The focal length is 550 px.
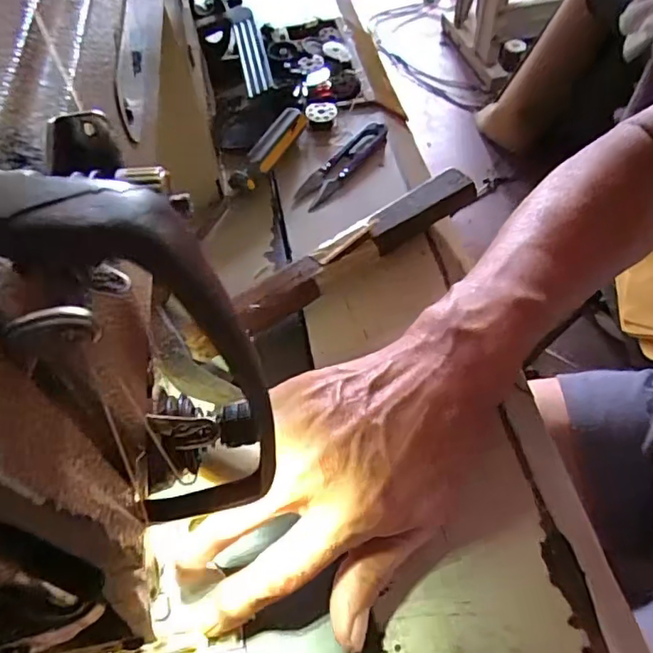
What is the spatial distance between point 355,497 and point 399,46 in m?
2.075

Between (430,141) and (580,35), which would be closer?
(580,35)

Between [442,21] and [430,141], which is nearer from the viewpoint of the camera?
[430,141]

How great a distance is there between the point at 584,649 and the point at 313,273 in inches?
8.67

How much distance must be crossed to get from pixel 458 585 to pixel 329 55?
438 millimetres

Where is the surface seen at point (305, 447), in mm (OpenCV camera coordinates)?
(-9, 50, 230)

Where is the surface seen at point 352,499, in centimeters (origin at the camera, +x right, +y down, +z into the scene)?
(1.0, 6.8, 22.1)

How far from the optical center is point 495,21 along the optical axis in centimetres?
173.6

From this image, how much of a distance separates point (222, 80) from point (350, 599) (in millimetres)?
422

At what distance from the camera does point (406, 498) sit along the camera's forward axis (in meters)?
0.226

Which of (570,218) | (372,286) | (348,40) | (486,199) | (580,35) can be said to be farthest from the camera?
(486,199)

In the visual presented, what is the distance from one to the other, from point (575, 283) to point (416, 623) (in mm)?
191

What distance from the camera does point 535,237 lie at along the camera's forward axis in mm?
303

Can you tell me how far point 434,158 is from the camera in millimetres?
1578

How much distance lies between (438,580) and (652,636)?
24.1 cm

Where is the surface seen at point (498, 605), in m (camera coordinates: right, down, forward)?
(0.074, 0.120, 0.245)

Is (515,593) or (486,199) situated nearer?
(515,593)

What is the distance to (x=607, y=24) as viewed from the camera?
3.954 ft

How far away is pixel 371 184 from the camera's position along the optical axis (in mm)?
406

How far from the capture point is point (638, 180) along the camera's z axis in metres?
0.322

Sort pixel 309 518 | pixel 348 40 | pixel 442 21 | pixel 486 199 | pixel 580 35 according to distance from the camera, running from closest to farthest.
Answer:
pixel 309 518 → pixel 348 40 → pixel 580 35 → pixel 486 199 → pixel 442 21

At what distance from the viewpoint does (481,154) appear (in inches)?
62.51

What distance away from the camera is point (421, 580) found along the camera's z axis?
250 millimetres
